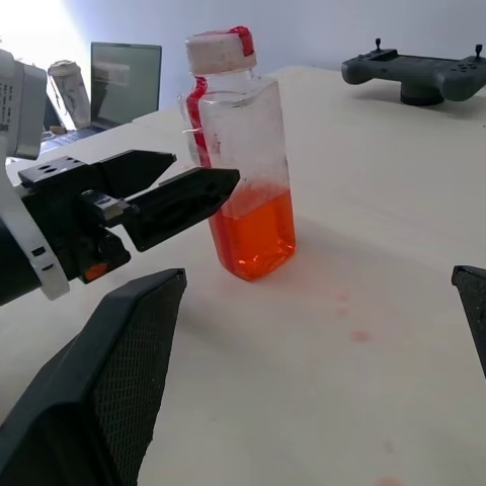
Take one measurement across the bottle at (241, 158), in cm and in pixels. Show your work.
Real size: about 15.8 cm
Endpoints: (221, 32), (261, 275)
Size in pixels = sqrt((261 - 221)^2 + (275 - 32)^2) = 246 px
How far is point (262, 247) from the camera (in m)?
0.282
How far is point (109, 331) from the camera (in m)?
0.067
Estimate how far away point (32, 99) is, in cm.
17.0
